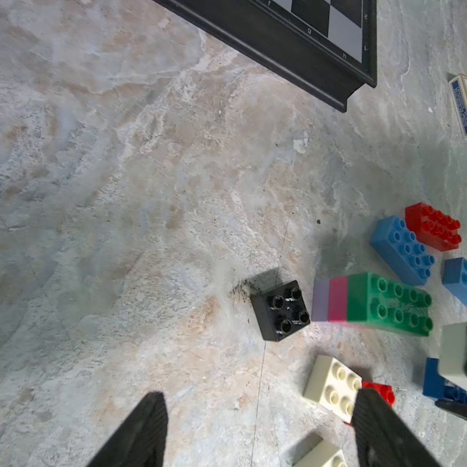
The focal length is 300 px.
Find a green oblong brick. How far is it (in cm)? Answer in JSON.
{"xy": [389, 303], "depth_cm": 20.7}
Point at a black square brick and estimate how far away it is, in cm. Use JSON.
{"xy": [281, 310], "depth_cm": 20.7}
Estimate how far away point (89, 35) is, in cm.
20.6
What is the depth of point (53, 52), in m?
0.19
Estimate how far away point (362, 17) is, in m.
0.30
